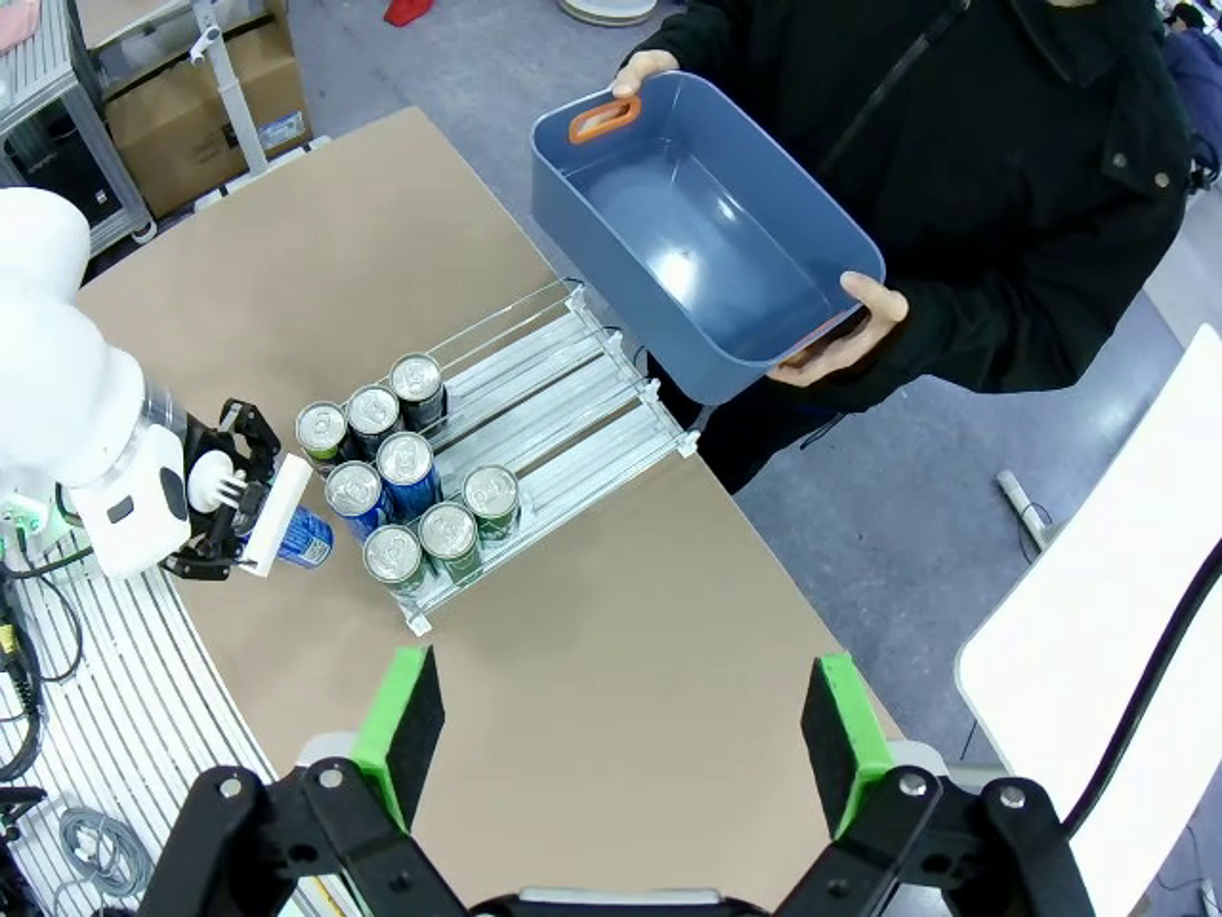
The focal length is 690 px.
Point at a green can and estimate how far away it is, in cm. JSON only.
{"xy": [447, 526], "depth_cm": 59.4}
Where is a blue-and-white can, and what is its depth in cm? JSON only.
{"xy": [354, 488], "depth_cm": 59.1}
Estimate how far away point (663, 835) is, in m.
0.664
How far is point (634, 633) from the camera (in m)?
0.728
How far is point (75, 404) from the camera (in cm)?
28.0
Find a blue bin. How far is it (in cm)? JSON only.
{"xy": [715, 247], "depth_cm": 61.3}
